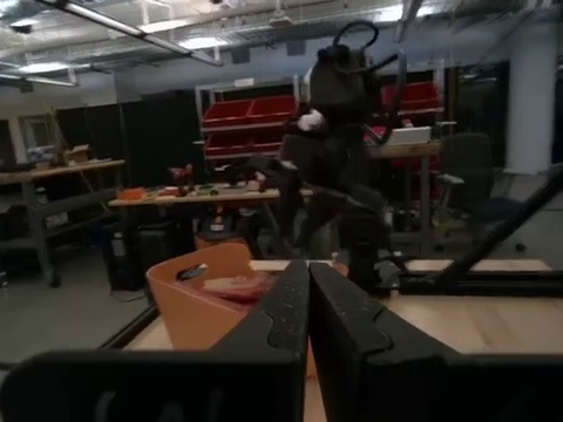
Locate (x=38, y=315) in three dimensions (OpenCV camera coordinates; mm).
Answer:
(-1773, 765, 2721)

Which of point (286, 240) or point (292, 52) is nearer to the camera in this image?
point (286, 240)

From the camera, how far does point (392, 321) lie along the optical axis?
0.222 ft

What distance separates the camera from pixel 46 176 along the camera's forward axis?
3212 millimetres

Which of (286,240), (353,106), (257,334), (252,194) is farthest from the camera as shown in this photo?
(252,194)

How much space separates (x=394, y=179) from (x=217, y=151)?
1662 mm

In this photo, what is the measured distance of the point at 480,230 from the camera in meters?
3.184

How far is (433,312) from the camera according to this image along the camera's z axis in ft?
2.028

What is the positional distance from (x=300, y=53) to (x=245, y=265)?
4.794 meters

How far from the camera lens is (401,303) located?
2.163ft

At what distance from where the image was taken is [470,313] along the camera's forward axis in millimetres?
606

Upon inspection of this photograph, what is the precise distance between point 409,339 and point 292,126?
0.423 m

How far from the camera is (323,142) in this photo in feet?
1.507

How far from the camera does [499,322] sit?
0.572 metres

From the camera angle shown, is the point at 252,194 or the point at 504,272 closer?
the point at 504,272

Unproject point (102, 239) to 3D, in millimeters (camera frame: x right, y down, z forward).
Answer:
(-1444, 232, 3041)

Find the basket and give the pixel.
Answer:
(195, 286)

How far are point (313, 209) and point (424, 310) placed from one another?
291mm
